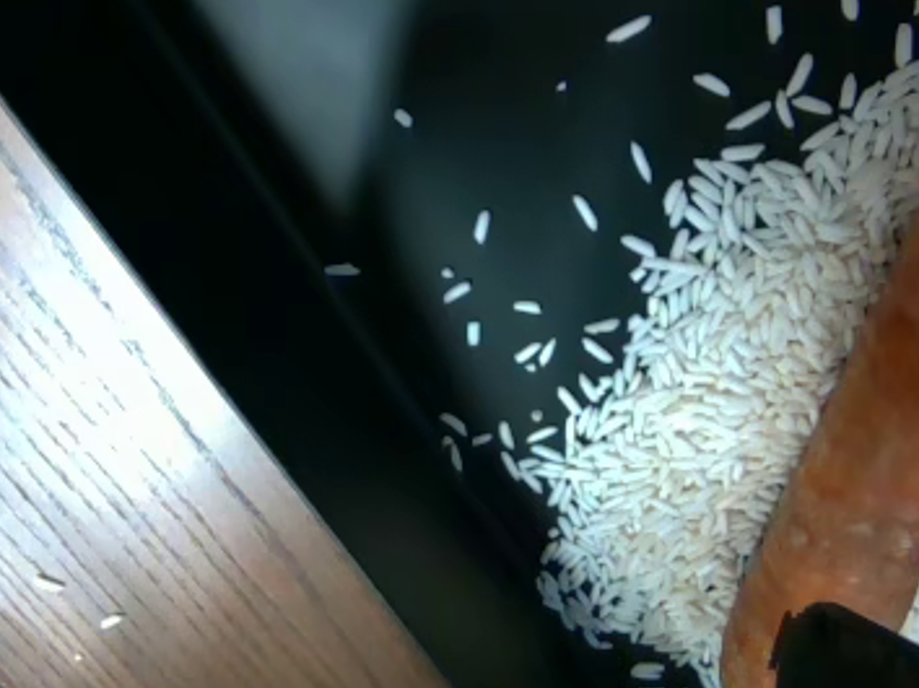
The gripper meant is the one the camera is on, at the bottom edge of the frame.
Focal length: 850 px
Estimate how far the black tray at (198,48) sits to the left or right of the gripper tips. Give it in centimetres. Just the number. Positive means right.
-3.0
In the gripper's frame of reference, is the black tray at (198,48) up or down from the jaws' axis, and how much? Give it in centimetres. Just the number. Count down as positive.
-5.6
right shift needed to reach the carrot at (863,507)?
Yes
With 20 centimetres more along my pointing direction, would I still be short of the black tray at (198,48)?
No
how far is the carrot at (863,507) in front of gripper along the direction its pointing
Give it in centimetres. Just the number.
4.7
